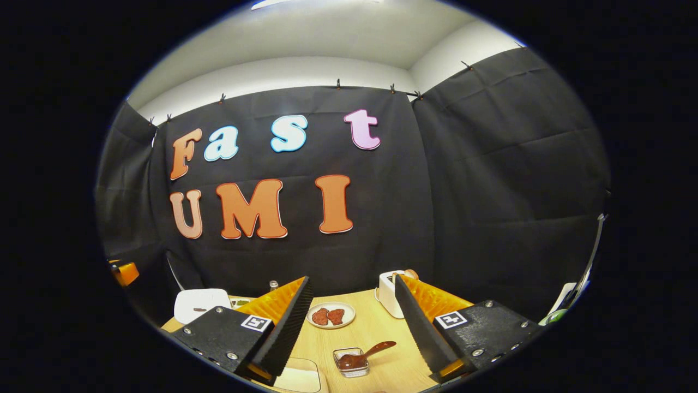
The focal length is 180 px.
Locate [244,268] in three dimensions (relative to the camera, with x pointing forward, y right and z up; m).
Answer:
(0.726, -0.556, -0.404)

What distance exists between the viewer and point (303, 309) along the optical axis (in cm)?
10.5

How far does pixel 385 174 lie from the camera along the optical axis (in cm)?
90.3

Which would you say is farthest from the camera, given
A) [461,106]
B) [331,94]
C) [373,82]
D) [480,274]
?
[373,82]

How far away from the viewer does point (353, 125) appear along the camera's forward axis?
0.873 m

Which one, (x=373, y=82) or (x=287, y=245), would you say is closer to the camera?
(x=287, y=245)

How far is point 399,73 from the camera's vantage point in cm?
150.0

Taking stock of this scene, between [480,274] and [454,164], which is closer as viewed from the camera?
[480,274]

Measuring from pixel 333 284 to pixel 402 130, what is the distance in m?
1.054

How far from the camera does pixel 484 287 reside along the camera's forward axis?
21.55 inches

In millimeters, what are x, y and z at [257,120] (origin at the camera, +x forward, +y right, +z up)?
(767, -508, 495)

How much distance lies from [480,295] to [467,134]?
93.1cm

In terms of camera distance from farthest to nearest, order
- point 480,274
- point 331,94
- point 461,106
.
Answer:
1. point 331,94
2. point 461,106
3. point 480,274

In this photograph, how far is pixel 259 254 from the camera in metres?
0.748

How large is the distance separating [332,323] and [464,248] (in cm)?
72.4

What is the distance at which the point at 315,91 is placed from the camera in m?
0.849

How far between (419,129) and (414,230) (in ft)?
2.406

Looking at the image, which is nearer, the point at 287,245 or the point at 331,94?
the point at 287,245

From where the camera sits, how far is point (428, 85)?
1.391 m

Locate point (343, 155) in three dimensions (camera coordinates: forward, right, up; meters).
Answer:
(0.857, -0.033, 0.253)

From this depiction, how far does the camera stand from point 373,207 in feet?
2.886

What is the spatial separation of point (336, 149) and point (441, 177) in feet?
1.984

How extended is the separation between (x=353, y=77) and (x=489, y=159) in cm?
143.9
